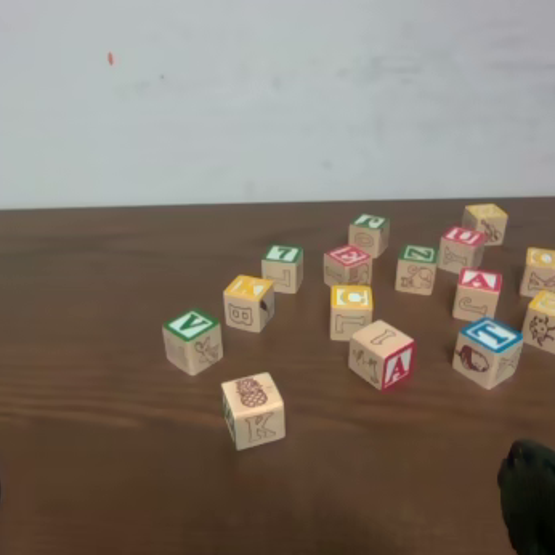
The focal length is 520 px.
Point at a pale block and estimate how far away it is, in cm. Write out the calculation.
Location: (249, 295)
Edge pixels: (248, 276), (248, 329)
Size in pixels = 329 - 276 = 53 px
Real size ~ 4.1 cm
Depth = focal length * real size / size in pixels = 520 * 4.1 / 53 = 40.2 cm
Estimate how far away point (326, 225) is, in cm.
55.6
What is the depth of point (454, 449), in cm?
29.8
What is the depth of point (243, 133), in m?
0.583
